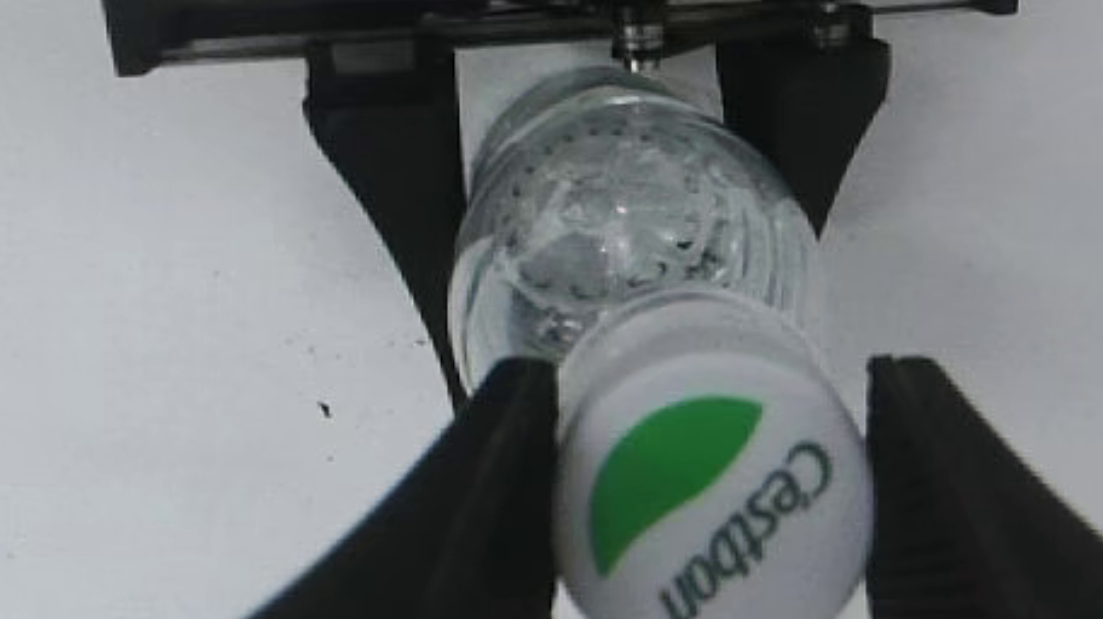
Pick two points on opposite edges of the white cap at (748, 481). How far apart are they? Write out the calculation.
Real size ≈ 2.8 cm
Opposite edges: (559, 481), (869, 481)
Apparent size = 869 - 559 = 310 px
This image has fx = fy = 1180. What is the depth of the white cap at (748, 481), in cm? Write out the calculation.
Distance = focal length * real size / apparent size = 1180 * 2.8 / 310 = 10.7 cm
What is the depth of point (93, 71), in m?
0.259
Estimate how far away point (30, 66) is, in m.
0.257
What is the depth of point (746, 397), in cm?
10.5
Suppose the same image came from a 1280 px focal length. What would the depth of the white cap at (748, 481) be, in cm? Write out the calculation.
Distance = focal length * real size / apparent size = 1280 * 2.8 / 310 = 11.6 cm
